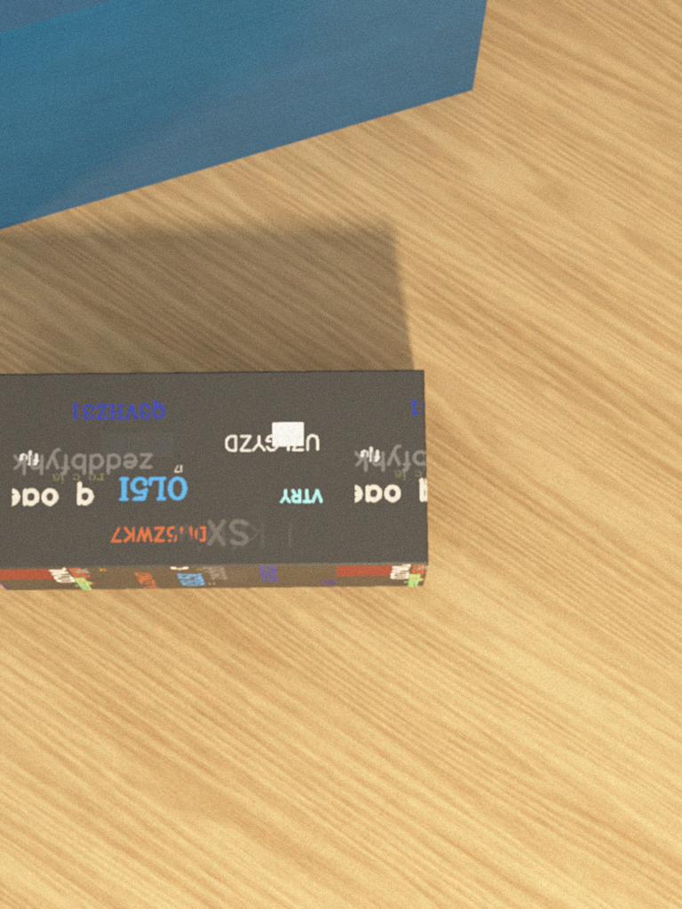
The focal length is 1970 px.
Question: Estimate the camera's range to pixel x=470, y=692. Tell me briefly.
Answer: The depth of pixel x=470, y=692 is 0.793 m.

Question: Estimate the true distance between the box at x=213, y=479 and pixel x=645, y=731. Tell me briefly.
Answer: The estimated distance from pixel x=645, y=731 to the box at x=213, y=479 is 0.201 m.

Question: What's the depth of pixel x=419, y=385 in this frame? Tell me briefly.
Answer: From the lens, pixel x=419, y=385 is about 0.772 m away.

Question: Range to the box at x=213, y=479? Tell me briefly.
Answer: The depth of the box at x=213, y=479 is 0.763 m.

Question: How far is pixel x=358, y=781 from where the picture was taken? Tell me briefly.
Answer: In camera coordinates, pixel x=358, y=781 has a depth of 0.785 m.

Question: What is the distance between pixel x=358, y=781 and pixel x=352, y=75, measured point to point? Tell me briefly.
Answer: Straight-line distance, pixel x=358, y=781 to pixel x=352, y=75: 0.285 m.

